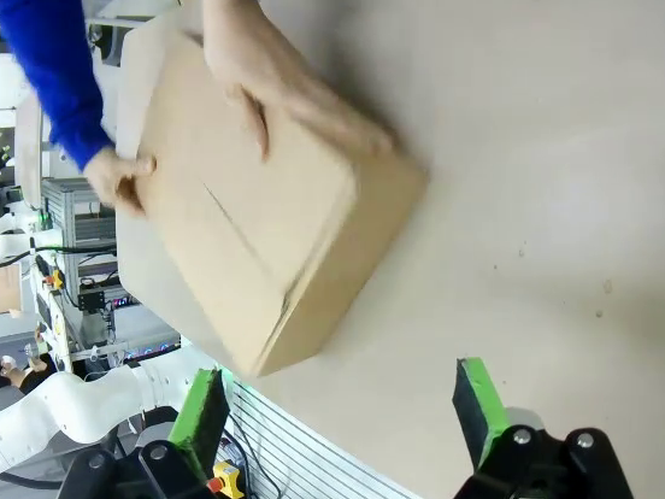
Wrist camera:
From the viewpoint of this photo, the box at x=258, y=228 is 39.2 cm away.
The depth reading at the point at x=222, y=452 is 99.5 cm.
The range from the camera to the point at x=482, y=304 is 35.7 cm.
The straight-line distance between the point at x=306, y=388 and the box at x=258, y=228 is 24.4 cm.
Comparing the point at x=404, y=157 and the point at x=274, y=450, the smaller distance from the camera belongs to the point at x=404, y=157.
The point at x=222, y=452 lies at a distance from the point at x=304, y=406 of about 60.0 cm.
